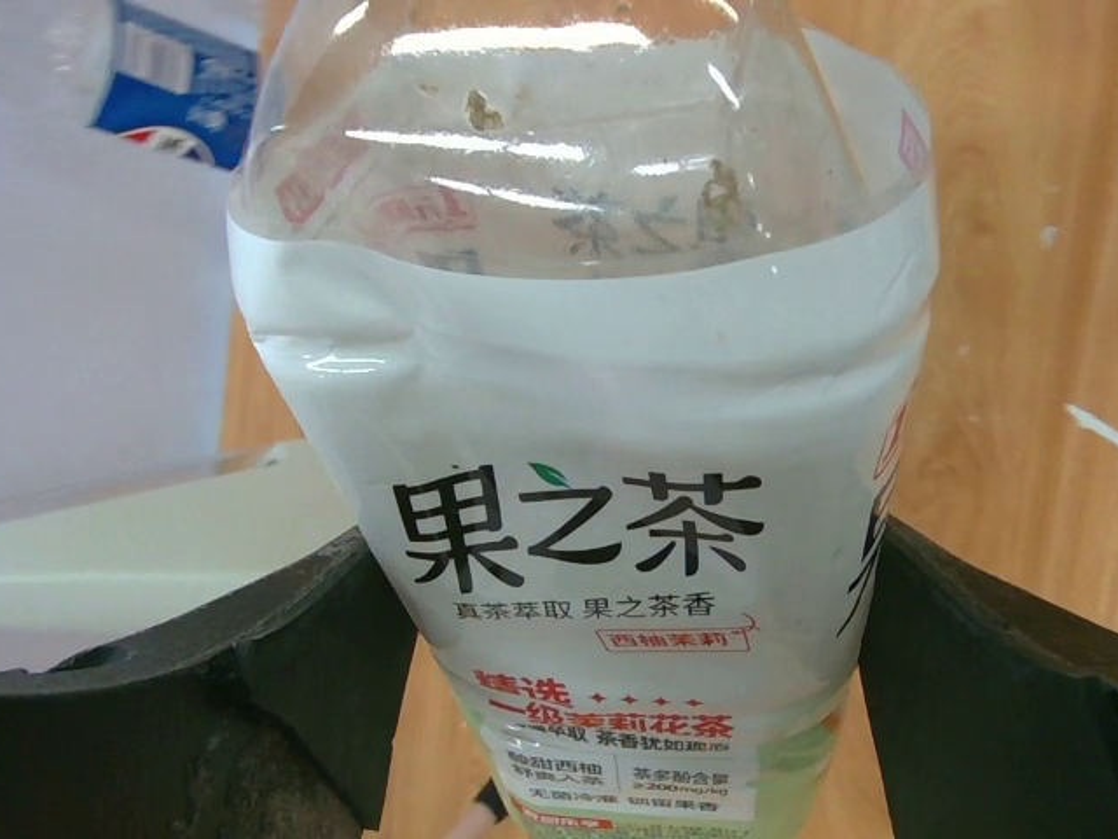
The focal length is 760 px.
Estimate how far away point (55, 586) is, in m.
0.312
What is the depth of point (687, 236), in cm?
7.6
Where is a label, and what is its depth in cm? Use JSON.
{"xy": [184, 88], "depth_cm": 41.2}
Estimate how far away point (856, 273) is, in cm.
7.1
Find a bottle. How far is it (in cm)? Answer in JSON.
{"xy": [586, 214], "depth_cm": 7.8}
